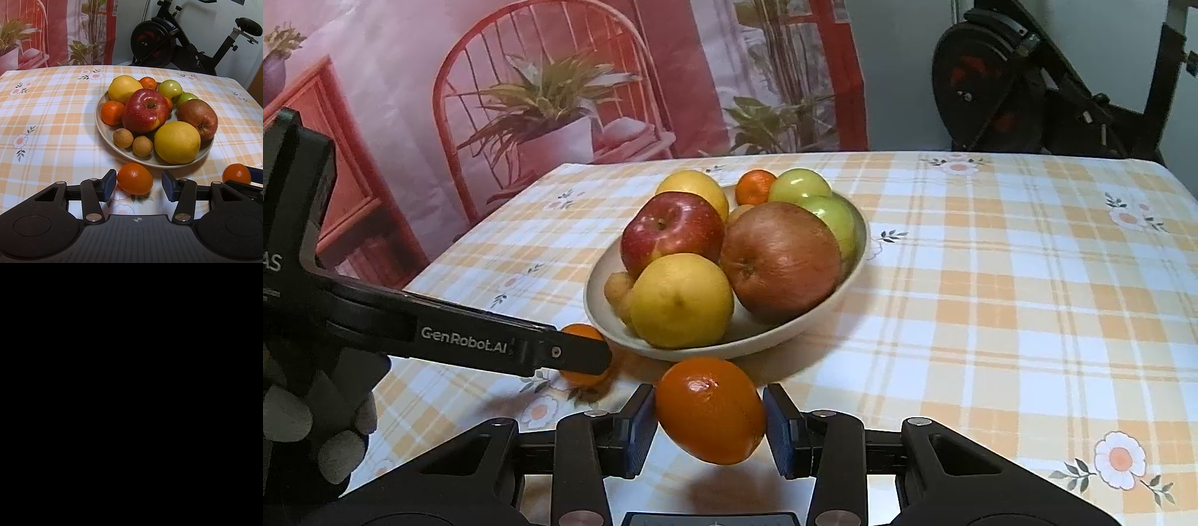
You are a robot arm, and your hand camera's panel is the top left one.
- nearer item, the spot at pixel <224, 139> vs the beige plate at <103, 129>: beige plate at <103, 129>
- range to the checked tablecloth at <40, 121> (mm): 233
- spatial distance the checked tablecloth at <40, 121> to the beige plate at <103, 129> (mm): 124
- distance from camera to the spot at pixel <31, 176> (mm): 167
